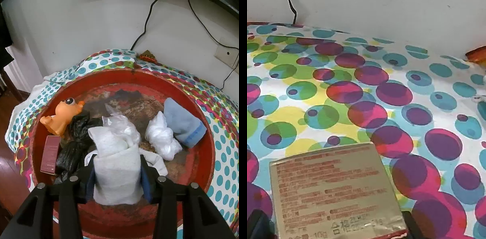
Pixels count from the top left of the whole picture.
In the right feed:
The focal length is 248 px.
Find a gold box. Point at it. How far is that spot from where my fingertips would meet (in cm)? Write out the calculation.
Where the fingertips would meet: pixel (332, 220), depth ≈ 12.9 cm
Gold box: pixel (335, 197), depth ≈ 8.6 cm
Forward = object depth − fingertip depth = 8.6 − 12.9 = -4.3 cm
Right of the fingertips ≈ 0.1 cm
Down from the fingertips ≈ -2.1 cm
Straight-line distance = √(forward² + right² + down²) = √((-4.3)² + 0.1² + (-2.1)²) = 4.8 cm
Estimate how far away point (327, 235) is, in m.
0.078
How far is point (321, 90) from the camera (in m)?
0.189
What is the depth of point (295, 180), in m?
0.090
